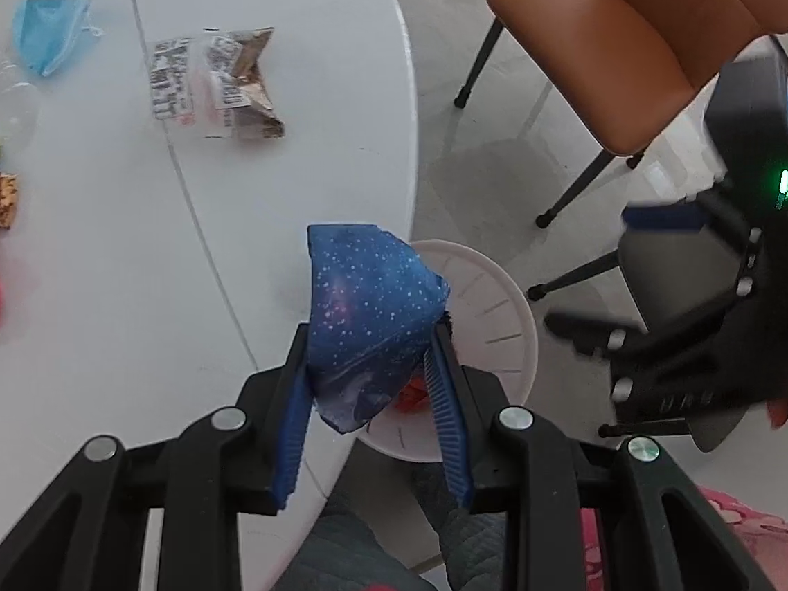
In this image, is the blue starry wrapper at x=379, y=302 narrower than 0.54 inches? no
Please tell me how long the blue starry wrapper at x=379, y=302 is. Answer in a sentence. It comes to about 2.0 inches.
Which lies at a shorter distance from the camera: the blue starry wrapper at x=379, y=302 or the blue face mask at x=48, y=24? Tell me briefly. Looks like the blue starry wrapper.
